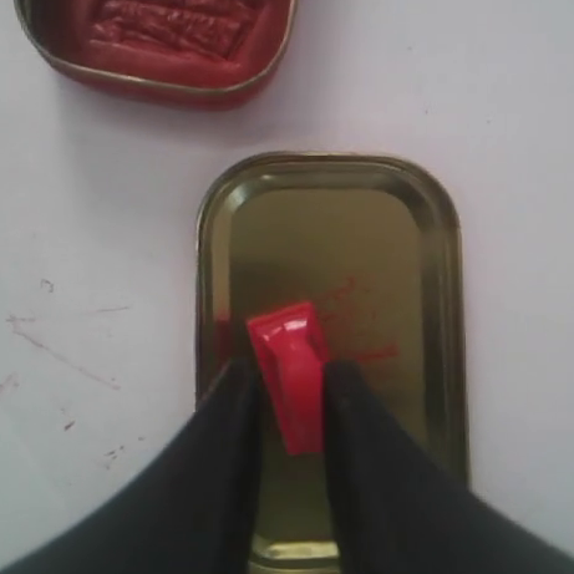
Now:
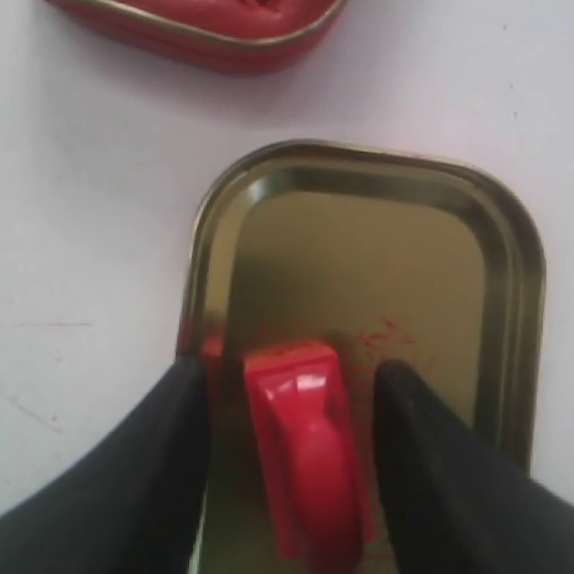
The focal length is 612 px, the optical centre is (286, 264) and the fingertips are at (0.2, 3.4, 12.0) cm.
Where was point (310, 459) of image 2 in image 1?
[297, 372]
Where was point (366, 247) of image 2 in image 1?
[325, 226]
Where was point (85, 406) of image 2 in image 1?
[134, 368]
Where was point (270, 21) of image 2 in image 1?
[233, 71]
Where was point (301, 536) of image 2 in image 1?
[297, 425]
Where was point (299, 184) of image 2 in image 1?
[270, 186]
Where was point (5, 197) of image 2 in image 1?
[54, 222]
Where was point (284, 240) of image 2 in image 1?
[264, 230]
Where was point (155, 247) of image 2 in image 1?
[168, 245]
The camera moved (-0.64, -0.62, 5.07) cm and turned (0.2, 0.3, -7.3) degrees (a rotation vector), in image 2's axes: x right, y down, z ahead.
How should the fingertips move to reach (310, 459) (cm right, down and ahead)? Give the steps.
Same point in image 1: (297, 372)
Lens distortion: small
Corrected for the turn = (297, 372) rotated by (-0.2, -0.3, 7.3) degrees = (280, 375)
Parallax in y = 375 - 459 = -84 px
Pixels from centre = 375 - 264 = 111 px
Depth = (focal length * move down - pixels from centre * move ahead) / parallax = (612 * (-0.62) - 111 * 5.07) / (-84) = (-379.44 - 562.77) / (-84) = -942.21 / (-84) = 11.2 cm
Right of the camera = (x - centre x) * depth / focal length = (310 - 286) * 11.2 / 612 = 0.4 cm
Down from the camera = (y - centre y) * depth / focal length = (459 - 264) * 11.2 / 612 = 3.6 cm
Offset = (right, down, depth) - fingertips = (0.4, 3.6, 11.2) - (0.2, 3.4, 12.0) = (0.2, 0.2, -0.8) cm
Between the fingers? yes
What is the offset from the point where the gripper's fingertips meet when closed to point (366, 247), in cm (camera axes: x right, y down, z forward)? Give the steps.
Same point in image 1: (325, 226)
Lens distortion: small
Corrected for the turn = (325, 226) rotated by (-0.2, -0.3, 7.3) degrees = (326, 233)
Parallax in x = 326 - 366 = -40 px
Pixels from centre = 326 - 286 = 40 px
Depth = (focal length * move right - pixels from centre * move ahead) / parallax = (612 * (-0.64) - 40 * 5.07) / (-40) = (-391.68 - 202.8) / (-40) = -594.48 / (-40) = 14.9 cm
Right of the camera = (x - centre x) * depth / focal length = (366 - 286) * 14.9 / 612 = 1.9 cm
Down from the camera = (y - centre y) * depth / focal length = (247 - 264) * 14.9 / 612 = -0.4 cm
Offset = (right, down, depth) - fingertips = (1.9, -0.4, 14.9) - (0.2, 3.4, 12.0) = (1.7, -3.8, 2.9) cm
Between the fingers? no
